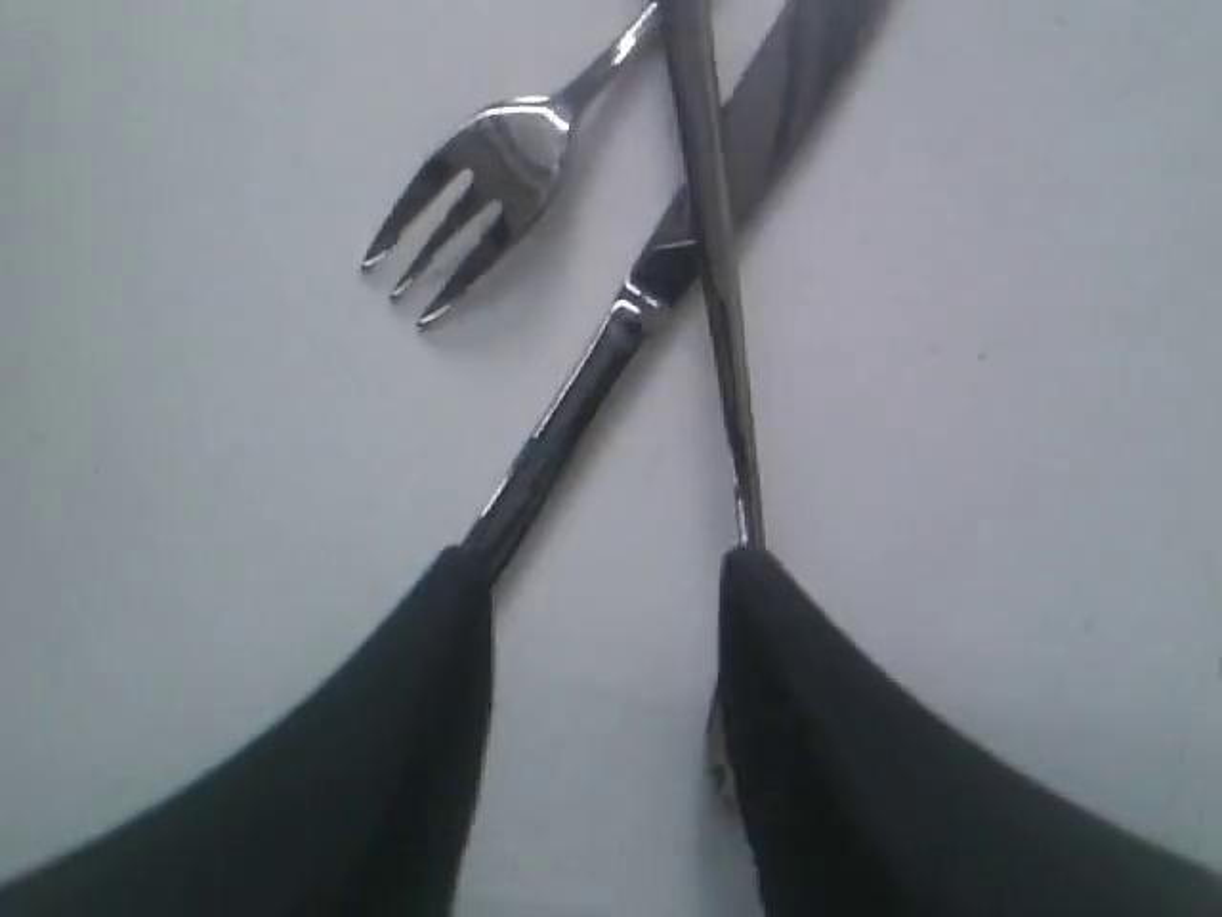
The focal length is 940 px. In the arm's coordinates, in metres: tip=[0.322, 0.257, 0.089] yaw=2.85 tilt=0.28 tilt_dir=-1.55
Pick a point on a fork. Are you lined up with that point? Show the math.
Fork: pixel (463, 207)
Spot straight below the gripper: (631, 540)
Gap right in the image ~ -0.037 m
Gap up in the image ~ 0.069 m
Image right, in the arm's axes = (cos(yaw), sin(yaw)) = (cos(2.85), sin(2.85)) = (-0.958, 0.287)
Image up, in the arm's axes = (-sin(yaw), cos(yaw)) = (-0.287, -0.958)
Move = gap right * image right + gap up * image up = -0.037 * (-0.958, 0.287) + 0.069 * (-0.287, -0.958) = (0.016, -0.077) m
Target = tip + move = (0.322, 0.257) + (0.016, -0.077) = (0.338, 0.180) m
Length of the move = sqrt(0.016**2 + (-0.077)**2) = 0.079 m
Lined up (within 0.02 m)? 0.079 >= 0.02, so no
